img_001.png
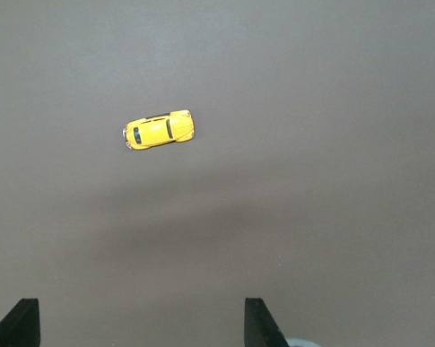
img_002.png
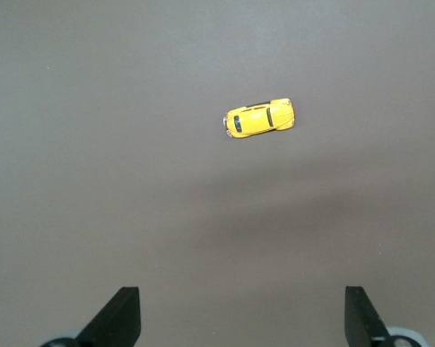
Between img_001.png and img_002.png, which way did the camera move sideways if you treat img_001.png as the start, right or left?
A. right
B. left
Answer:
B
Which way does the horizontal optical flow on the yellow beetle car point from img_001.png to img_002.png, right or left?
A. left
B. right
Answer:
B
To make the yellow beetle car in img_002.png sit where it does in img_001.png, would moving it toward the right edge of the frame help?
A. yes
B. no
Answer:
B
